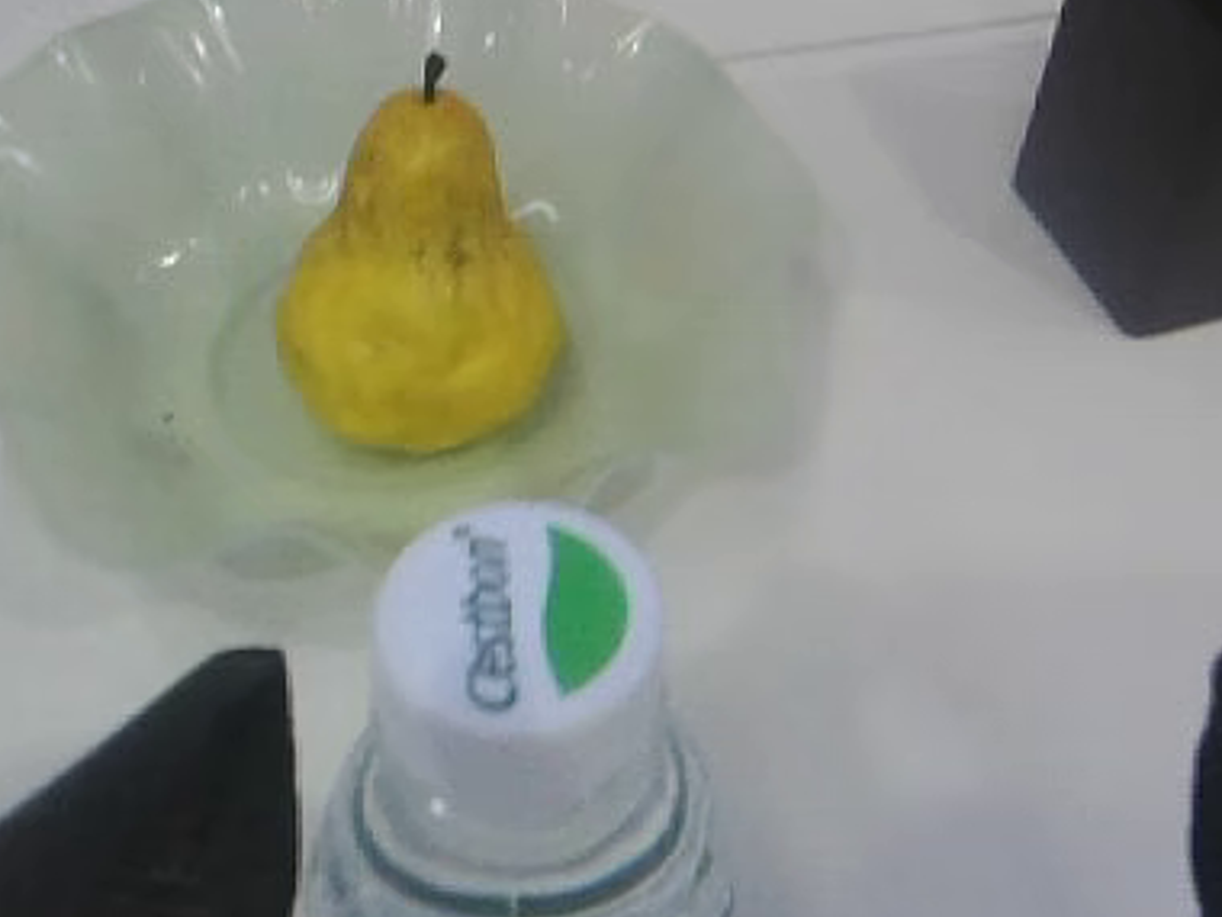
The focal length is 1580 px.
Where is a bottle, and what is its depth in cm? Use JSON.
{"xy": [516, 889], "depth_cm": 18.5}
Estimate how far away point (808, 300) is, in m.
0.453
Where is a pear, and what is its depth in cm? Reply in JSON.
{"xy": [416, 310], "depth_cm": 36.2}
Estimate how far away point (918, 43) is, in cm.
54.4
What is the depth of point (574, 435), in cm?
40.9
